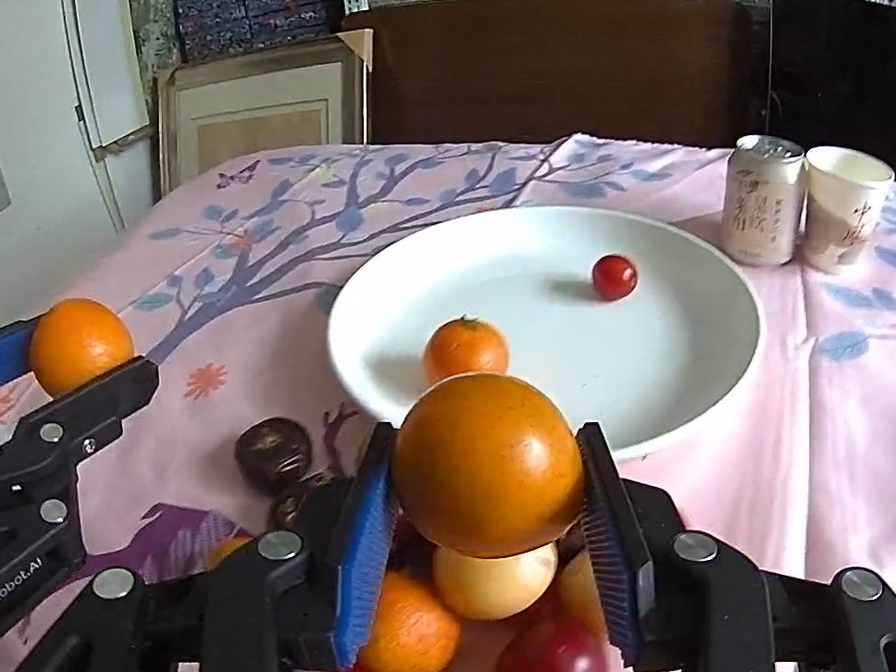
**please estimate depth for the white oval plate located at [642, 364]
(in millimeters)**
321 millimeters

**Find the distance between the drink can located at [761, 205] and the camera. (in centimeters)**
38.2 centimeters

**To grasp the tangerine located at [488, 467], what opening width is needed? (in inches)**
1.4 inches

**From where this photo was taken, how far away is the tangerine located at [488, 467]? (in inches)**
3.8 inches

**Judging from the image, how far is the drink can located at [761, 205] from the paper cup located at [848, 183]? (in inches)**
2.7 inches

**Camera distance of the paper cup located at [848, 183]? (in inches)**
13.4 inches

